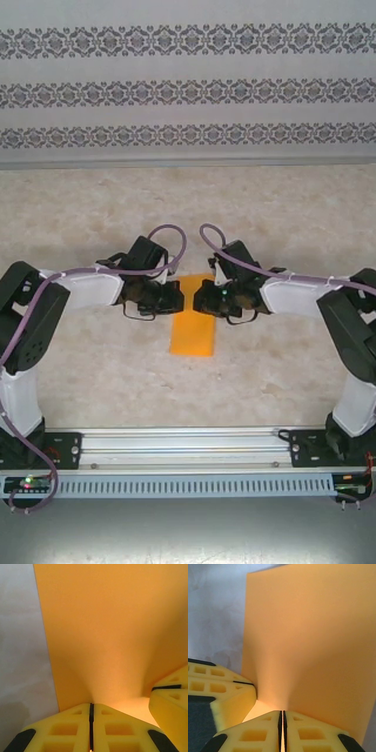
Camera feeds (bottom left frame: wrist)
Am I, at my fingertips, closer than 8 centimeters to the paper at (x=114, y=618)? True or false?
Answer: True.
